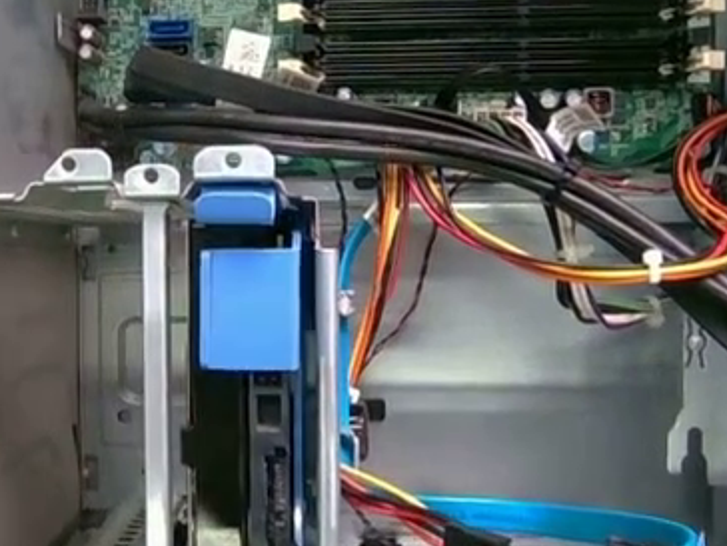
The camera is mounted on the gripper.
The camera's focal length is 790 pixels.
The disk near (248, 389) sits 0.17 m from the camera.
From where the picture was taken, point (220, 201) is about 0.16 m away.
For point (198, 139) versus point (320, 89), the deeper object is point (320, 89).
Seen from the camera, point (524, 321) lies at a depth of 0.33 m.
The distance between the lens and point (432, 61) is 0.31 m.
